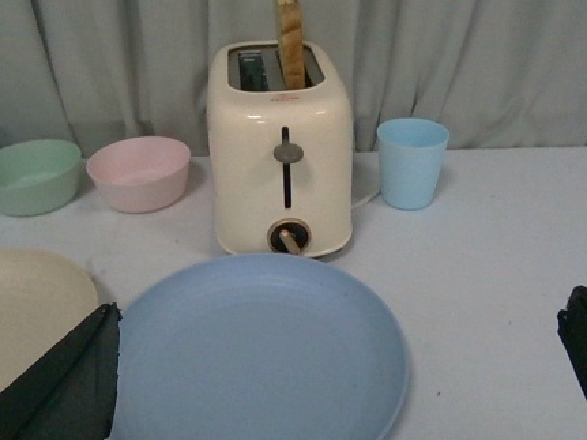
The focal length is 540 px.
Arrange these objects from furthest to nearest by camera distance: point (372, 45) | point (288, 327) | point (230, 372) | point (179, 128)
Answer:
point (179, 128) > point (372, 45) > point (288, 327) > point (230, 372)

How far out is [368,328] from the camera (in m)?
0.44

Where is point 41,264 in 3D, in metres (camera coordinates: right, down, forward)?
(-0.234, 0.042, 0.497)

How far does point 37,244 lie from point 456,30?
51.4 cm

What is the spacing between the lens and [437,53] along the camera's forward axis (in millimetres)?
629

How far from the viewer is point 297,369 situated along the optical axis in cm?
41.7

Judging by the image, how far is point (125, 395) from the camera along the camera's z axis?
394 millimetres

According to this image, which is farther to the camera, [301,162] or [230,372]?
[301,162]

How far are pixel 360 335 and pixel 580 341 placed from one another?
0.35m

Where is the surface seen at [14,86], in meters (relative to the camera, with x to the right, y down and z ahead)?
(-0.334, -0.159, 0.625)

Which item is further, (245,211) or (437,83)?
(437,83)

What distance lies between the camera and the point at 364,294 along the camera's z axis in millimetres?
463

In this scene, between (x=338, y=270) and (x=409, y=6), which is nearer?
(x=338, y=270)

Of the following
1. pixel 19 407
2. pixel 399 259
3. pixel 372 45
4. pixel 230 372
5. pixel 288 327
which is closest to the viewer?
pixel 19 407

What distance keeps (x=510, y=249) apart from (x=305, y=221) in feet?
0.70

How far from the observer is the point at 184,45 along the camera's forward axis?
60.6 centimetres

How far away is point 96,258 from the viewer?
0.54 m

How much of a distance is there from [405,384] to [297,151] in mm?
192

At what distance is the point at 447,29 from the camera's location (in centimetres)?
60.8

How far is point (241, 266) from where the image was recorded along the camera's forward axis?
493mm

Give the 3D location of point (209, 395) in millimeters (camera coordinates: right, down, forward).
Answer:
(-61, 126, 397)

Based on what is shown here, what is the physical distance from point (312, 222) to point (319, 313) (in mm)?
82

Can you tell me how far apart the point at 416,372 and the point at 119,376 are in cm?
22.3
